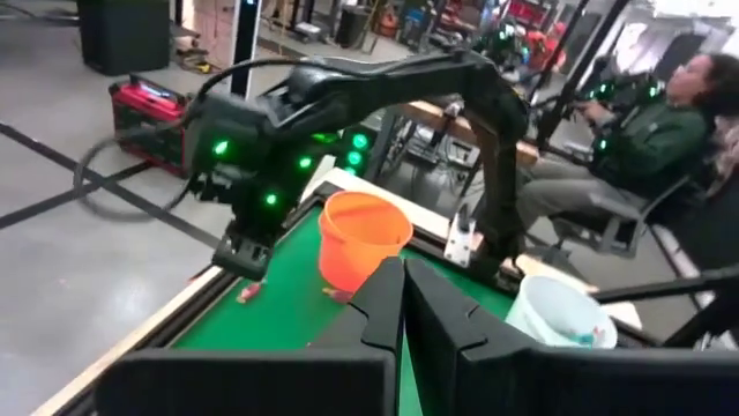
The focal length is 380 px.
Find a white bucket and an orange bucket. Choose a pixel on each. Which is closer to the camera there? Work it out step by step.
White bucket: at (555, 313), depth ≈ 60.7 cm
Orange bucket: at (365, 227), depth ≈ 68.1 cm
Depths: 60.7 < 68.1
Answer: white bucket
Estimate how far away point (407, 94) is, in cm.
40.3
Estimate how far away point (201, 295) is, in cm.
51.0
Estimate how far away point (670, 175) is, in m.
1.818
